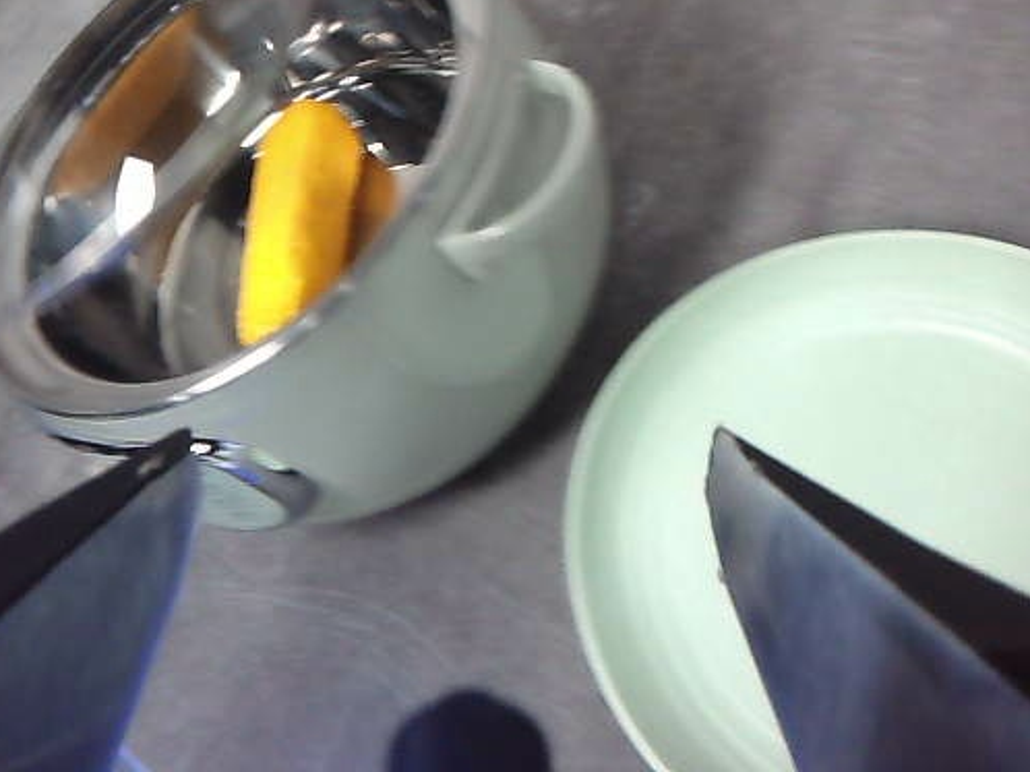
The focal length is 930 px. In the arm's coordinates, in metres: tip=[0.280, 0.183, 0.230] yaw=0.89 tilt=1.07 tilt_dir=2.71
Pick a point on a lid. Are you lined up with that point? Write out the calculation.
Lid: at (92, 162)
Where the gripper would land if it went straight down: (734, 742)
Offset right in the image ≈ -0.218 m
Offset up in the image ≈ 0.224 m
Image right, in the arm's axes = (cos(yaw), sin(yaw)) = (cos(0.89), sin(0.89)) = (0.629, 0.777)
Image up, in the arm's axes = (-sin(yaw), cos(yaw)) = (-0.777, 0.629)
Move = offset right * image right + offset up * image up = -0.218 * (0.629, 0.777) + 0.224 * (-0.777, 0.629) = (-0.311, -0.028) m
Target = tip + move = (0.280, 0.183) + (-0.311, -0.028) = (-0.031, 0.155) m
Length of the move = sqrt((-0.311)^2 + (-0.028)^2) = 0.312 m
Lined up (within 0.02 m)? 0.312 >= 0.02, so no
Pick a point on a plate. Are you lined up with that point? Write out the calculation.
Plate: at (915, 367)
Where the gripper would land if it went straight down: (734, 742)
Offset right in the image ≈ 0.082 m
Offset up in the image ≈ 0.107 m
Image right, in the arm's axes = (cos(yaw), sin(yaw)) = (cos(0.89), sin(0.89)) = (0.629, 0.777)
Image up, in the arm's axes = (-sin(yaw), cos(yaw)) = (-0.777, 0.629)
Move = offset right * image right + offset up * image up = 0.082 * (0.629, 0.777) + 0.107 * (-0.777, 0.629) = (-0.032, 0.131) m
Target = tip + move = (0.280, 0.183) + (-0.032, 0.131) = (0.248, 0.314) m
Length of the move = sqrt((-0.032)^2 + 0.131^2) = 0.135 m
Lined up (within 0.02 m)? 0.135 >= 0.02, so no
